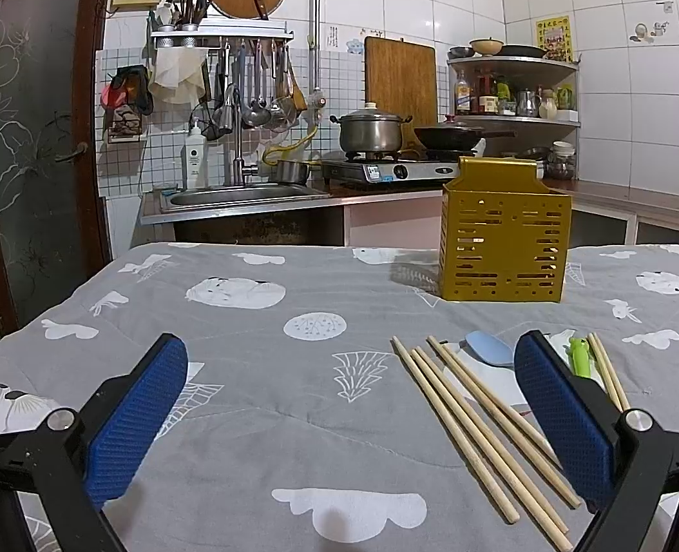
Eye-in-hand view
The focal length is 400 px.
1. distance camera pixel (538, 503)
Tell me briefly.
Approximately 0.17 meters.
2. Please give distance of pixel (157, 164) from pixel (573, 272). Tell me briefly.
About 1.49 meters, straight-line.
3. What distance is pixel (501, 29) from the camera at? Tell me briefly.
Around 2.03 meters.
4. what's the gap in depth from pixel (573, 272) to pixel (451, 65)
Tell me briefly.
By about 1.40 meters.
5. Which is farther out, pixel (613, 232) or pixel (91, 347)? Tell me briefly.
Looks like pixel (613, 232).
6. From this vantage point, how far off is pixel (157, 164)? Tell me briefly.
1.45 meters or so.
